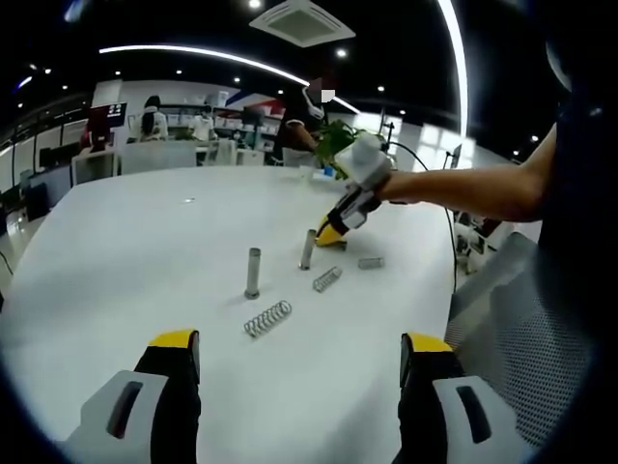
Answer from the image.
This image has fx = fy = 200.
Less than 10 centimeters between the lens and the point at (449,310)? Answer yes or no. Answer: No.
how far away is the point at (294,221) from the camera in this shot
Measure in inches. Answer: About 17.8 inches.
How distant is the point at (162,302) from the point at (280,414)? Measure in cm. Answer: About 15.9 centimeters.
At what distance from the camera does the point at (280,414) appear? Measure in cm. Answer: About 10.6 centimeters.
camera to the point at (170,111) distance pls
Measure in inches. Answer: About 117.6 inches.
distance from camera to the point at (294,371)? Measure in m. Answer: About 0.143 meters.
